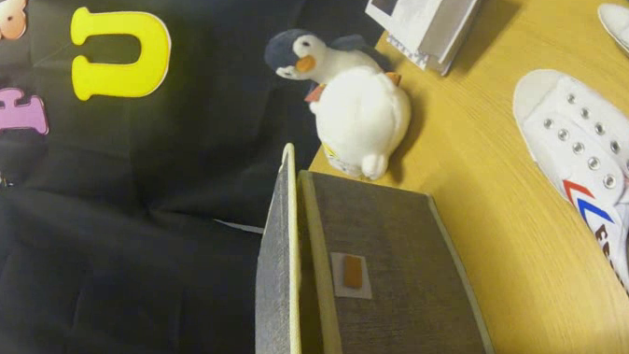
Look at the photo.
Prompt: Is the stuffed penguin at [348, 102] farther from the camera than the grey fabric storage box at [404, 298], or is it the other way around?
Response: the stuffed penguin

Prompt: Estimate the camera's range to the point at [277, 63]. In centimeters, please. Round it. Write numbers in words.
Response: forty-nine centimetres

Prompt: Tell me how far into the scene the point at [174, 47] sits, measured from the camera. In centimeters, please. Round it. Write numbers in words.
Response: sixty-five centimetres

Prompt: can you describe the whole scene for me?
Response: the view is turned sideways, with a light wooden surface on the right and black sheeting on the left that has a yellow letter u and other colourful shapes on it. on the wood there's a penguin plush by a round white plush, a white sneaker with red and blue stripes, and a white and grey object near the top. a dark grey fabric-covered box with a pale trim and a small brown tab is at the bottom.

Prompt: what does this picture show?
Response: a tilted view of a wooden tabletop with soft toys, a white sneaker and a grey fabric-covered box, next to a black backdrop with colourful letters.

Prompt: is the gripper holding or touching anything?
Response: no, nothing that can be seen

